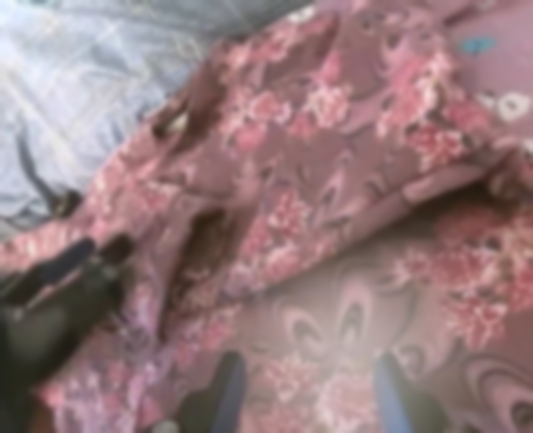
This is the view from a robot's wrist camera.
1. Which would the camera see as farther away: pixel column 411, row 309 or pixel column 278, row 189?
pixel column 278, row 189
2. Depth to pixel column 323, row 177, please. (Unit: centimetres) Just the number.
15.6
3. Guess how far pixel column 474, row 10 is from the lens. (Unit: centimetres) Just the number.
17.4
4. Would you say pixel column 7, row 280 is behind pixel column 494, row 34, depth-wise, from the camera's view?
yes
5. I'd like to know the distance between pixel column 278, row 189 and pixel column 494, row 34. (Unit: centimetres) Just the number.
15.0
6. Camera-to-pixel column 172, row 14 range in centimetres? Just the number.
32.0
